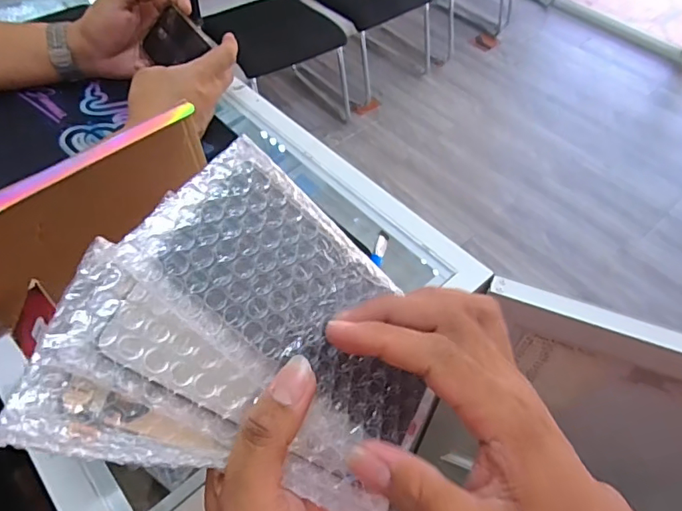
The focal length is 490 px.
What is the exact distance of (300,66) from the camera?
7.649 feet

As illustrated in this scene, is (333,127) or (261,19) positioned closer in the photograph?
(261,19)

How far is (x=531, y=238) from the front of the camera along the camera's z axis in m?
1.858

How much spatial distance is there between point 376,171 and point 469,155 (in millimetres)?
401

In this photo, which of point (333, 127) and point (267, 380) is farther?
point (333, 127)

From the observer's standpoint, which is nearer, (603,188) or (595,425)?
(595,425)

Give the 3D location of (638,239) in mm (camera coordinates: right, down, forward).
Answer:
(1079, -59, 1762)

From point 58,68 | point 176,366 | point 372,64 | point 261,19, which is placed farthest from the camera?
point 372,64

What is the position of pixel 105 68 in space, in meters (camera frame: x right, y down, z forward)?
(-0.303, -0.241, 0.645)

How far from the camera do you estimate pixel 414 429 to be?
0.844 feet

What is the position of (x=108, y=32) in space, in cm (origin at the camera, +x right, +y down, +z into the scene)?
(-28.5, -27.5, 61.6)

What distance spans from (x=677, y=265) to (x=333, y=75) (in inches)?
63.19

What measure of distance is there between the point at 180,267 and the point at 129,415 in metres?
0.065

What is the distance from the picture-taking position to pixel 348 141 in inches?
82.73

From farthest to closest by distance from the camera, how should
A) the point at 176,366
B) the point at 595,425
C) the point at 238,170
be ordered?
1. the point at 595,425
2. the point at 238,170
3. the point at 176,366

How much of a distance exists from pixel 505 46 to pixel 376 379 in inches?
99.04

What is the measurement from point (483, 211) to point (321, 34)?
3.026ft

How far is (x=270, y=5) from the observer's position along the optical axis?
1.868 metres

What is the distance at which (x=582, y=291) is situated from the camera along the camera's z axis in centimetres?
163.8

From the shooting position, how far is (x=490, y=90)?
2.229 metres

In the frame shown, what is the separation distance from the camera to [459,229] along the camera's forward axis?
189.3 cm

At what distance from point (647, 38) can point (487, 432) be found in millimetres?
2806

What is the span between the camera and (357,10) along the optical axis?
207.2cm
